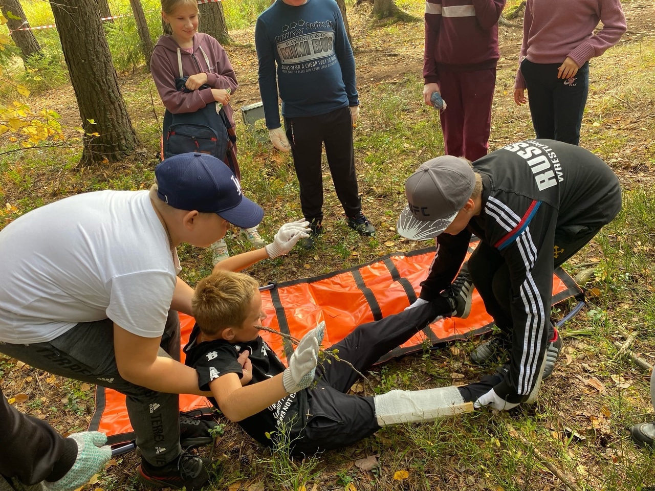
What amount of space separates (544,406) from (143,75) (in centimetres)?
1019

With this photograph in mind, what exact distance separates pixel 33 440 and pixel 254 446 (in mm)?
1028

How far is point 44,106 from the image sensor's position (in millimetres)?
8836

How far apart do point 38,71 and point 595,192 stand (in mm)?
11931

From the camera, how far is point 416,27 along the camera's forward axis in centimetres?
1081

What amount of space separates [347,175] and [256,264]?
42.5 inches

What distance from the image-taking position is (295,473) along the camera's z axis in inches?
79.4

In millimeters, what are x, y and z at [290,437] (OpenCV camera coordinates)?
(-176, 912, 2129)

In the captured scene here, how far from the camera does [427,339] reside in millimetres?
2742

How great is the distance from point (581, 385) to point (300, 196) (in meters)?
2.41

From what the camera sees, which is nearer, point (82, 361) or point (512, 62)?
point (82, 361)

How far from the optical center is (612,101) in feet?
18.0

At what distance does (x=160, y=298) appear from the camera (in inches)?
62.5

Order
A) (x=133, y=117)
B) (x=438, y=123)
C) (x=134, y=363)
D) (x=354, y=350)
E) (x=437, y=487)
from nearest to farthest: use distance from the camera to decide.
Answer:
(x=134, y=363) → (x=437, y=487) → (x=354, y=350) → (x=438, y=123) → (x=133, y=117)

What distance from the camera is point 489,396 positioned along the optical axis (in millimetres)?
2205

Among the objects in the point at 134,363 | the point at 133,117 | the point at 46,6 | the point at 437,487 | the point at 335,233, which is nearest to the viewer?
the point at 134,363

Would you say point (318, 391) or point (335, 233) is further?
point (335, 233)

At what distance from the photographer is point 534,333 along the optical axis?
202cm

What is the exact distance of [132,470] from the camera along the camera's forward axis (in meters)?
2.30

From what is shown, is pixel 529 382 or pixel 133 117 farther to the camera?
pixel 133 117

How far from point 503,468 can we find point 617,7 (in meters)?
3.04

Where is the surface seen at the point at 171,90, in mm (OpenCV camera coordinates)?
(-1150, -1142, 3297)

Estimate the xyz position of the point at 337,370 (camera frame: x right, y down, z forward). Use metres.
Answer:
(0.06, 0.69, 2.48)
